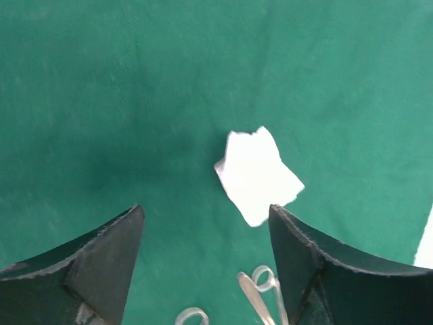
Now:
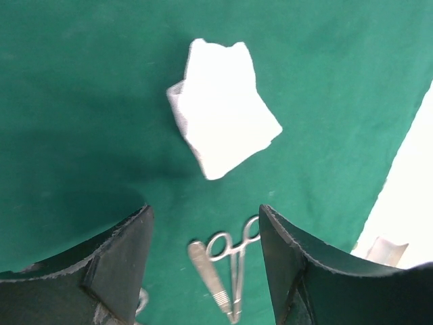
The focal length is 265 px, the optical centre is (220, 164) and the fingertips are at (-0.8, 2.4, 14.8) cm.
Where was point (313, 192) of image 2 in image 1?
[347, 229]
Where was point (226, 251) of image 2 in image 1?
[272, 283]
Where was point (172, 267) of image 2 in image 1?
[226, 295]
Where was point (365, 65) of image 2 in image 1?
[380, 120]
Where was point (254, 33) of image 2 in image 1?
[273, 119]
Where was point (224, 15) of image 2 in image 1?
[249, 113]
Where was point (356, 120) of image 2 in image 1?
[382, 164]
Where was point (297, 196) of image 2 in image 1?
[331, 233]
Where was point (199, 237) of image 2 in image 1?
[246, 269]
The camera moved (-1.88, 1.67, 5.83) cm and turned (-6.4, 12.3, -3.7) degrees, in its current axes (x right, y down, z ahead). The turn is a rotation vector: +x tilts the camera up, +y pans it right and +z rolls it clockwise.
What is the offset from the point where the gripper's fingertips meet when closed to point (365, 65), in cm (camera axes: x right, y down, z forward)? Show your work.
In image 1: (380, 120)
Lens distortion: small
With the camera's turn undone = (380, 120) rotated by (6.4, -12.3, 3.7) degrees = (316, 103)
Disparity in x = 316 - 365 = -49 px
Pixels from centre = 316 - 220 = 96 px
Depth = (focal length * move right - pixels from centre * move ahead) / disparity = (265 * (-1.88) - 96 * 5.83) / (-49) = (-498.2 - 559.68) / (-49) = -1057.88 / (-49) = 21.6 cm
Right of the camera: about 12.0 cm
Down from the camera: about -8.2 cm
Offset = (right, down, depth) - fingertips = (12.0, -8.2, 21.6) - (-0.8, 2.4, 14.8) = (12.8, -10.6, 6.8) cm
Is that point where the fingertips would close? no
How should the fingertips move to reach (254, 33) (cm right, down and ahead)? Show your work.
In image 1: (273, 119)
Lens distortion: small
With the camera's turn undone = (273, 119) rotated by (6.4, -12.3, 3.7) degrees = (220, 91)
Disparity in y = 91 - 33 = 58 px
Pixels from centre = 91 - 164 = -73 px
Depth = (focal length * move down - pixels from centre * move ahead) / disparity = (265 * 1.67 - (-73) * 5.83) / 58 = (442.55 - (-425.59)) / 58 = 868.14 / 58 = 15.0 cm
Right of the camera = (x - centre x) * depth / focal length = (254 - 220) * 15.0 / 265 = 1.9 cm
Down from the camera = (y - centre y) * depth / focal length = (33 - 164) * 15.0 / 265 = -7.4 cm
Offset = (right, down, depth) - fingertips = (1.9, -7.4, 15.0) - (-0.8, 2.4, 14.8) = (2.7, -9.8, 0.2) cm
Is that point where the fingertips would close? no
